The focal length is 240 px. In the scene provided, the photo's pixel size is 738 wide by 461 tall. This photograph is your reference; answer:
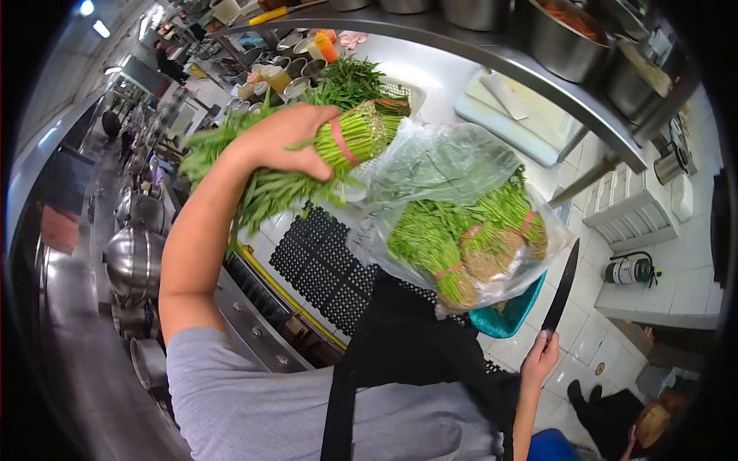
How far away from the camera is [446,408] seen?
0.23 metres

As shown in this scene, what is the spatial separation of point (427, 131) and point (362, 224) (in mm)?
280

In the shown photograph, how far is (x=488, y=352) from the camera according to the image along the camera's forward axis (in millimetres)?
1221

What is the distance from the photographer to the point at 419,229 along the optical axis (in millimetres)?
588

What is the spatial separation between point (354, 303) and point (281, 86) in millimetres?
1338

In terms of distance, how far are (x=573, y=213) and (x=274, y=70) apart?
6.539 ft

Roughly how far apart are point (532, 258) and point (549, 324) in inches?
7.90

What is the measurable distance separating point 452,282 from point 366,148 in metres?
0.39

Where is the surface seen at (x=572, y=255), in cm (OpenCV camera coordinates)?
(34.5, 4.9, 28.8)

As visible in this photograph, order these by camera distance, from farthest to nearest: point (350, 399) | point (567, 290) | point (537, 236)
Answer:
1. point (537, 236)
2. point (567, 290)
3. point (350, 399)

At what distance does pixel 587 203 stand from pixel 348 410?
6.280 feet

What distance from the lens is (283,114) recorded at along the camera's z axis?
0.26 meters

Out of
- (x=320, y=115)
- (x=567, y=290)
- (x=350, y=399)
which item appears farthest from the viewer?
(x=567, y=290)

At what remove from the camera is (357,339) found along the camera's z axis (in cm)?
54.8

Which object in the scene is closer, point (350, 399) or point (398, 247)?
point (350, 399)

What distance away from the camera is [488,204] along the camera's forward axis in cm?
56.4

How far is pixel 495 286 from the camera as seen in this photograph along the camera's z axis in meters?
0.53

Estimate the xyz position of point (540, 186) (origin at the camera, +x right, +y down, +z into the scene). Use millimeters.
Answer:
(504, -119, 556)

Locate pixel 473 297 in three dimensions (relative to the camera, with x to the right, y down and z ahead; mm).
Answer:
(244, 164, 500)

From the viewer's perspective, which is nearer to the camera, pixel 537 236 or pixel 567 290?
pixel 567 290

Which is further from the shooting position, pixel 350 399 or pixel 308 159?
pixel 308 159

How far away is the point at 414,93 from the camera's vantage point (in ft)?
2.16

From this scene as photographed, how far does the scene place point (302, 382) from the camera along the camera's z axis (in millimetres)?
212
